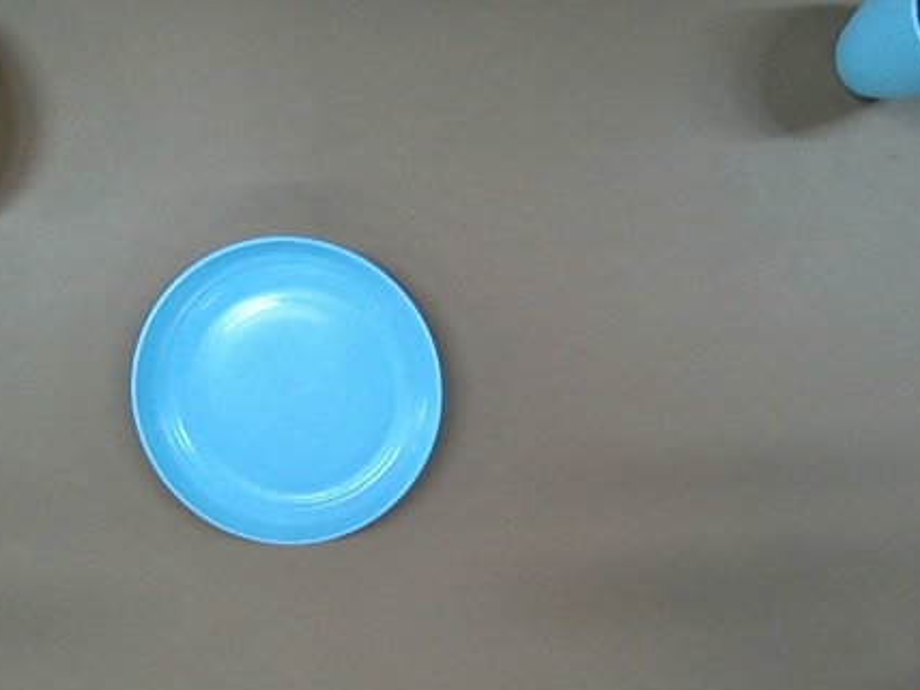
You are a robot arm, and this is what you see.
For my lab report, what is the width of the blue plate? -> 200 millimetres.
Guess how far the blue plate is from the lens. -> 549 millimetres.
